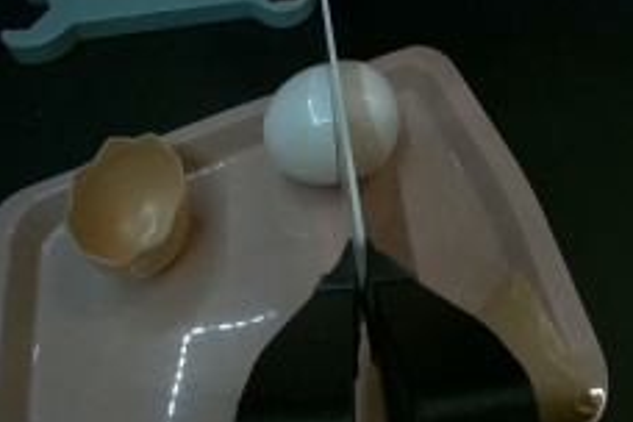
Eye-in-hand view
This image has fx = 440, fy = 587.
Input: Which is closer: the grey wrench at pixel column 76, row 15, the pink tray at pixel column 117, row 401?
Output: pink tray
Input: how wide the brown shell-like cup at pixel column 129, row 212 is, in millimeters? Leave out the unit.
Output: 42
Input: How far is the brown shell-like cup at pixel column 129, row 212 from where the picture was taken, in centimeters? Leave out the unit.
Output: 17.5
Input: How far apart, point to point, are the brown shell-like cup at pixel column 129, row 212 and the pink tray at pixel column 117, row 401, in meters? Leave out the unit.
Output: 0.055
